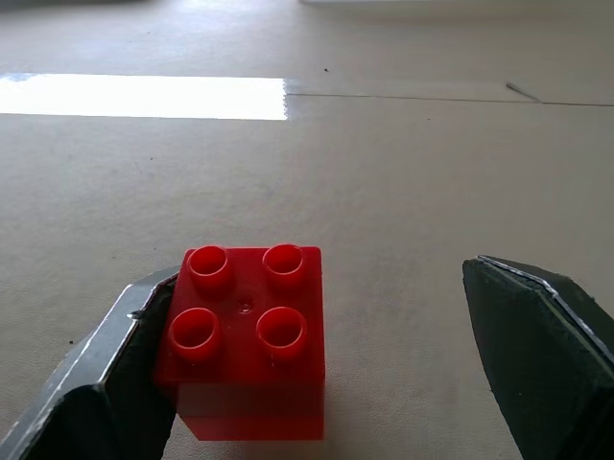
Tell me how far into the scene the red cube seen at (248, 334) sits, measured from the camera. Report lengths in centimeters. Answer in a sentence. From the viewpoint of this photo, the red cube seen at (248, 334) is 7.3 centimeters away.
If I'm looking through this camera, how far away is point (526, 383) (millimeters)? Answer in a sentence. The camera sees point (526, 383) at a depth of 73 millimeters.
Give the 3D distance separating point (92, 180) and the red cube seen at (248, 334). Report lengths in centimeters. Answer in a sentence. From point (92, 180) to the red cube seen at (248, 334) it is 13.8 centimeters.
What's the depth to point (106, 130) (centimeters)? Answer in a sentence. The camera sees point (106, 130) at a depth of 20.4 centimeters.
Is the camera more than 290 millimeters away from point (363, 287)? No
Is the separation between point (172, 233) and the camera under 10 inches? Yes
